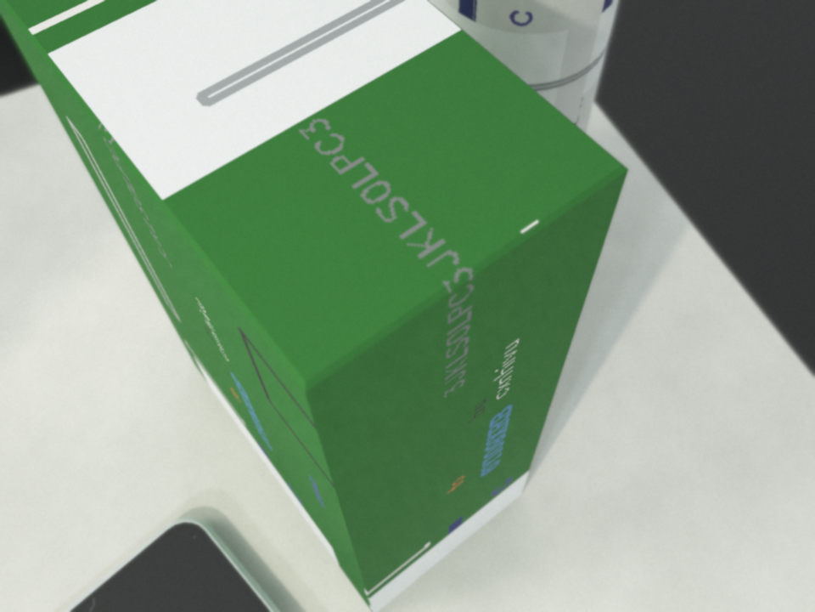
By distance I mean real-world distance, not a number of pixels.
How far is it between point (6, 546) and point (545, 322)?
0.197 meters

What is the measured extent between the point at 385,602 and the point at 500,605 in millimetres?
34

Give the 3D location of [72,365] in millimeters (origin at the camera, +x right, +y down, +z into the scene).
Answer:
(-117, 21, 285)

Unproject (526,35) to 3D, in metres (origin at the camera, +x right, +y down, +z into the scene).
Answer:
(0.031, -0.071, 0.216)

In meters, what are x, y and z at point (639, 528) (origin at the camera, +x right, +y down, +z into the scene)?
(0.072, 0.069, 0.253)

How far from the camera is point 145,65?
0.436 ft

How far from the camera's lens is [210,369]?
229 millimetres

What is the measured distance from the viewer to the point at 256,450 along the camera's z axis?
0.861 ft

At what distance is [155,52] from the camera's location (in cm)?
13.4

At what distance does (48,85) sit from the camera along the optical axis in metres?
0.154

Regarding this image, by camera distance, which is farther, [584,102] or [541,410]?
[584,102]

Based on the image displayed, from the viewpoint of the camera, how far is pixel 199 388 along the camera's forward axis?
280mm

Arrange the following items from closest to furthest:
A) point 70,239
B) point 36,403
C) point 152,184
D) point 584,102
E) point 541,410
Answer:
point 152,184
point 541,410
point 584,102
point 36,403
point 70,239

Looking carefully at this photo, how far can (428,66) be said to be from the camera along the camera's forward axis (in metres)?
0.131

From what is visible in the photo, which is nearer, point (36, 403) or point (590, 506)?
point (590, 506)

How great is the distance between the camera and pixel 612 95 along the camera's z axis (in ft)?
4.259

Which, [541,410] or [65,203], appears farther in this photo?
[65,203]

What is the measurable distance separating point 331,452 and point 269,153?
0.046 metres

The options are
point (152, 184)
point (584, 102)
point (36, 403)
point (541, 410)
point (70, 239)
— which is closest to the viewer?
point (152, 184)

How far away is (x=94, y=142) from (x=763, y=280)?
111.8 cm

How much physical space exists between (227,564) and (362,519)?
0.319 ft

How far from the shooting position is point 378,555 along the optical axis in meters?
0.192

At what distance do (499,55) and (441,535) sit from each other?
131mm
